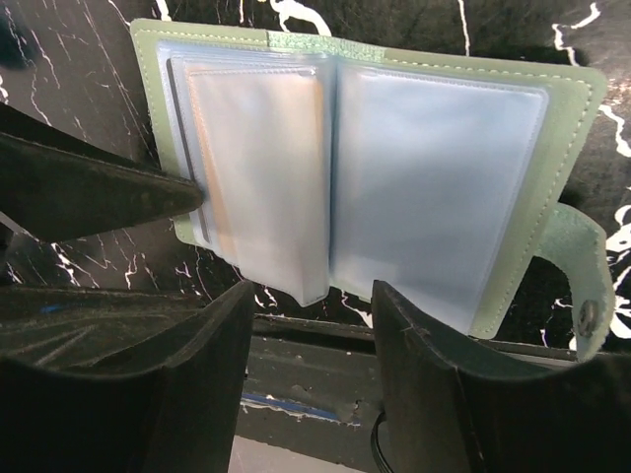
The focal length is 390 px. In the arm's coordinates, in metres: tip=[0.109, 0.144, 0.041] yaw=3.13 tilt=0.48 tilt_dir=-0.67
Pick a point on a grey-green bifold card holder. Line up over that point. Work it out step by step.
Grey-green bifold card holder: at (351, 165)
Where the gripper would land: (328, 266)
Error right in the picture: about 0.007 m
Error up in the picture: about 0.046 m
Picture right, in the arm's axes = (cos(yaw), sin(yaw)) = (cos(3.13), sin(3.13)) = (-1.000, 0.012)
Picture up, in the arm's axes = (-sin(yaw), cos(yaw)) = (-0.012, -1.000)
Move = error right * picture right + error up * picture up = 0.007 * (-1.000, 0.012) + 0.046 * (-0.012, -1.000) = (-0.008, -0.046) m
New position = tip + move = (0.109, 0.144) + (-0.008, -0.046) = (0.101, 0.098) m
Length of the move = sqrt((-0.008)^2 + (-0.046)^2) = 0.047 m
Lined up already (within 0.02 m)? 0.047 >= 0.02, so no
